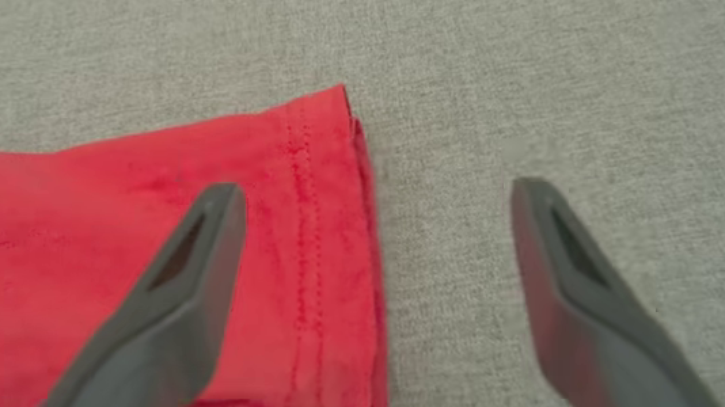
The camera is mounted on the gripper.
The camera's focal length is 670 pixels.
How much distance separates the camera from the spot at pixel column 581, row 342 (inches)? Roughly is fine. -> About 3 inches.
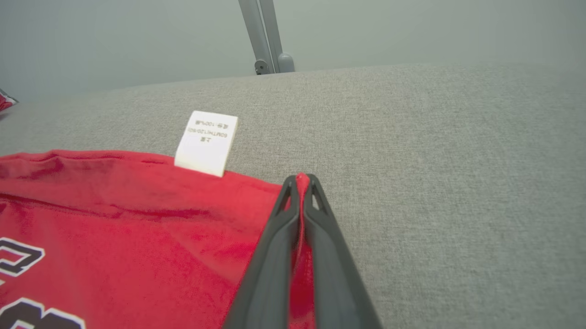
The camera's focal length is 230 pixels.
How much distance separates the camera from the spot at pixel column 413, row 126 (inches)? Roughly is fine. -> About 8 inches.
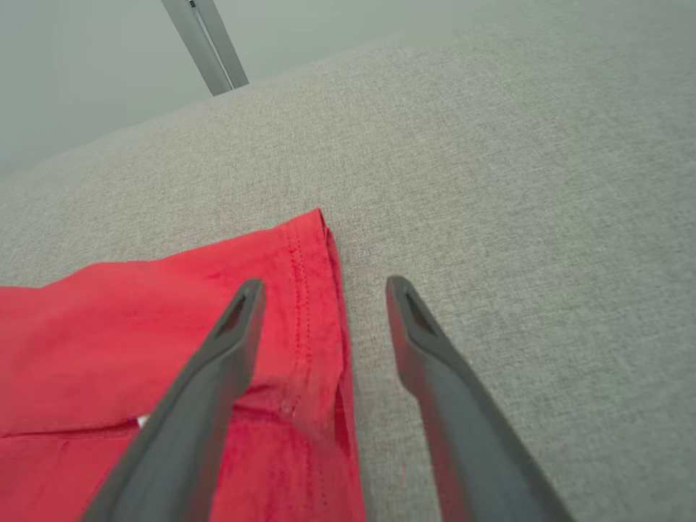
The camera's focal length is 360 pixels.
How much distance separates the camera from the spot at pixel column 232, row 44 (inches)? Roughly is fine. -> About 22 inches.
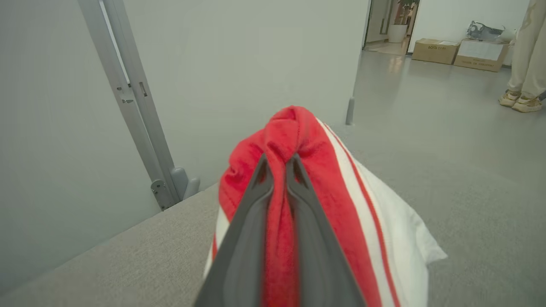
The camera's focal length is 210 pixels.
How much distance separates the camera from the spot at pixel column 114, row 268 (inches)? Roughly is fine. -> About 9 inches.
